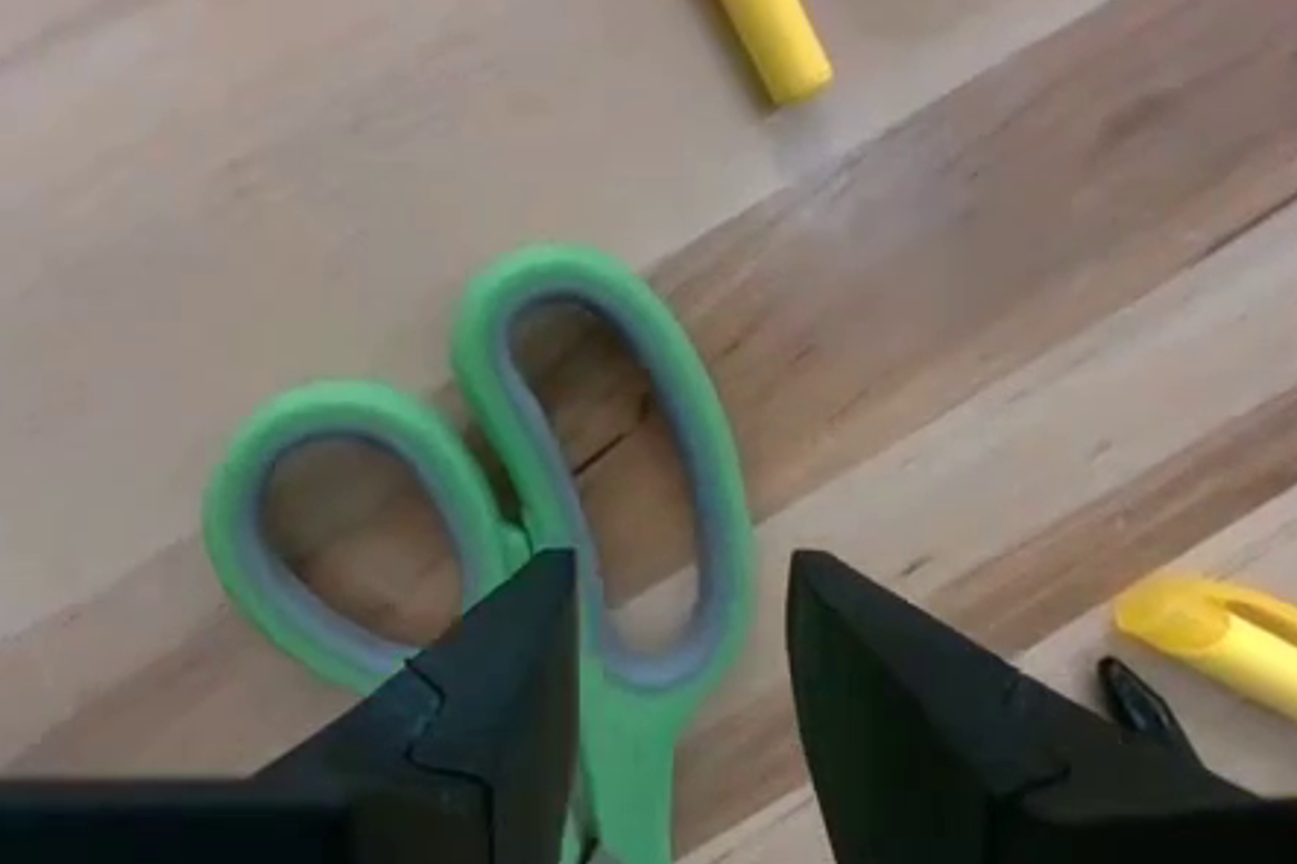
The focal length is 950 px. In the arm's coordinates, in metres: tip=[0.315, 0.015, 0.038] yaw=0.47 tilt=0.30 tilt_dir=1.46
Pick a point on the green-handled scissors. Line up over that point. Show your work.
Green-handled scissors: pixel (543, 514)
Where the gripper would land: (633, 535)
Gap right in the picture ≈ -0.014 m
Gap up in the picture ≈ 0.005 m
Picture right, in the arm's axes = (cos(yaw), sin(yaw)) = (cos(0.47), sin(0.47)) = (0.892, 0.453)
Picture up, in the arm's axes = (-sin(yaw), cos(yaw)) = (-0.453, 0.892)
Move = gap right × picture right + gap up × picture up = -0.014 × (0.892, 0.453) + 0.005 × (-0.453, 0.892) = (-0.015, -0.002) m
Goal = tip + move = (0.315, 0.015) + (-0.015, -0.002) = (0.300, 0.013) m
Distance to move = √((-0.015)² + (-0.002)²) = 0.015 m
Lined up already (within 0.02 m)? 0.015 < 0.02, so yes
